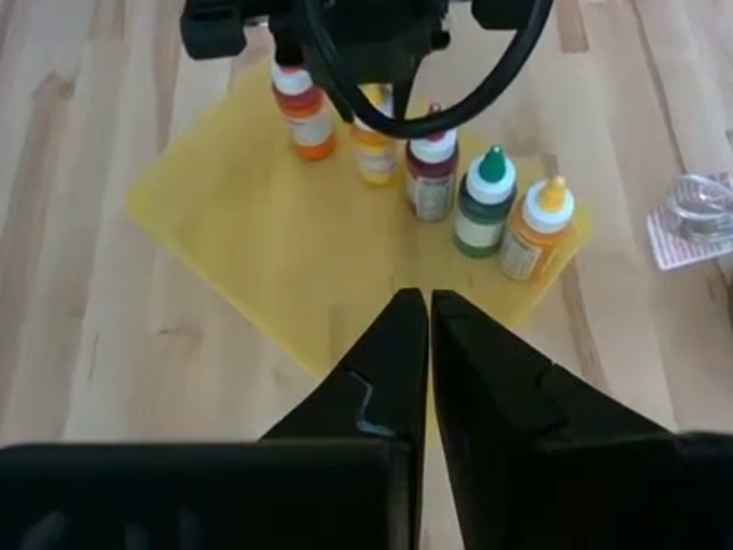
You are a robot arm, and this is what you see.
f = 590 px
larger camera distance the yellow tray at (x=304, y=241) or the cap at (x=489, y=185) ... The yellow tray
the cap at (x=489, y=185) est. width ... 3 cm
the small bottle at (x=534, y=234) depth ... 34 cm
